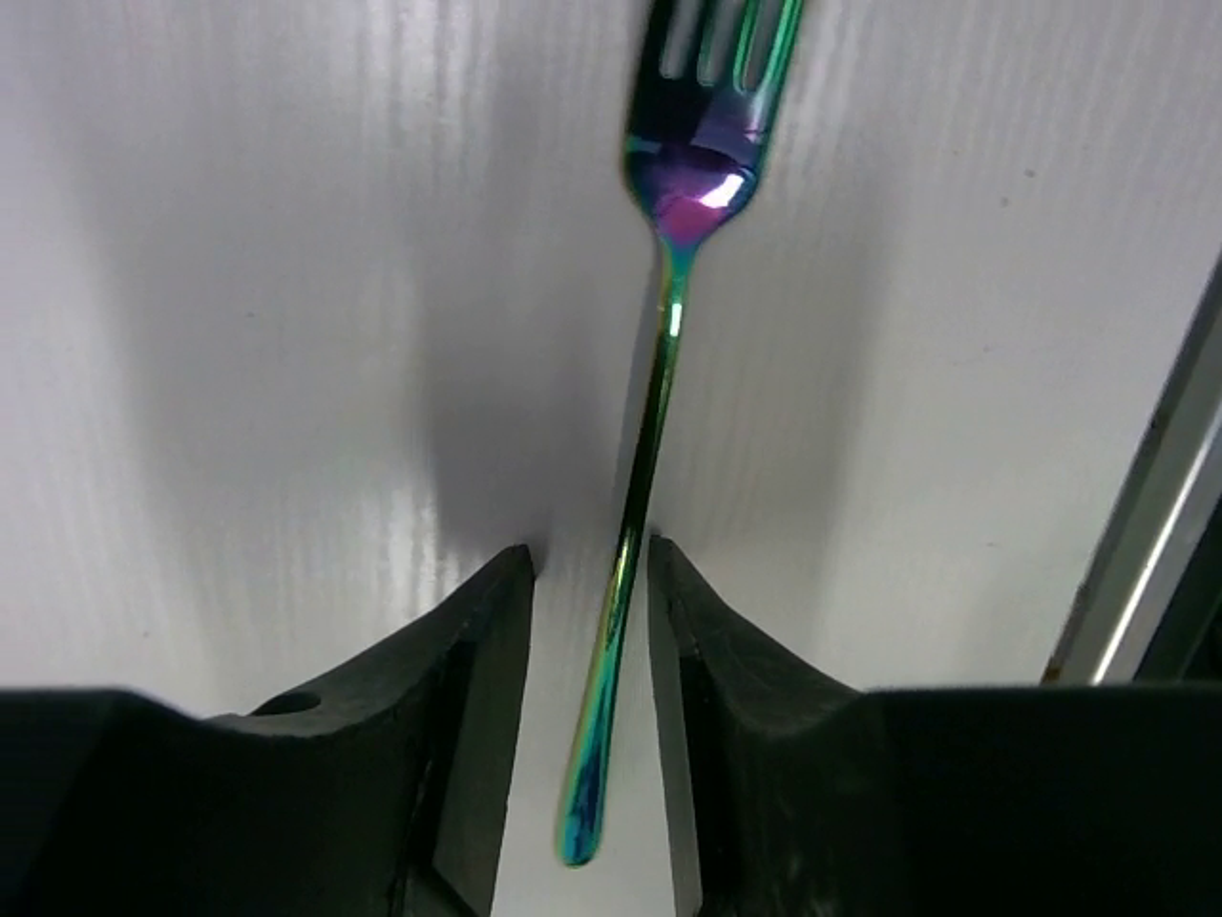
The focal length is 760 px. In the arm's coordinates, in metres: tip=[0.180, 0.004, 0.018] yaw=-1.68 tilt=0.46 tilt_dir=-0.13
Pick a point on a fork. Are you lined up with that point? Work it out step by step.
Fork: at (697, 132)
Where the gripper would land: (588, 559)
Error right in the picture ≈ 0.019 m
Error up in the picture ≈ 0.077 m
Picture right, in the arm's axes = (cos(yaw), sin(yaw)) = (cos(-1.68), sin(-1.68)) = (-0.109, -0.994)
Picture up, in the arm's axes = (-sin(yaw), cos(yaw)) = (0.994, -0.109)
Move = error right × picture right + error up × picture up = 0.019 × (-0.109, -0.994) + 0.077 × (0.994, -0.109) = (0.074, -0.027) m
Target = tip + move = (0.180, 0.004) + (0.074, -0.027) = (0.254, -0.023) m
Distance to move = √(0.074² + (-0.027)²) = 0.079 m
Lined up (within 0.02 m)? 0.079 ≥ 0.02, so no
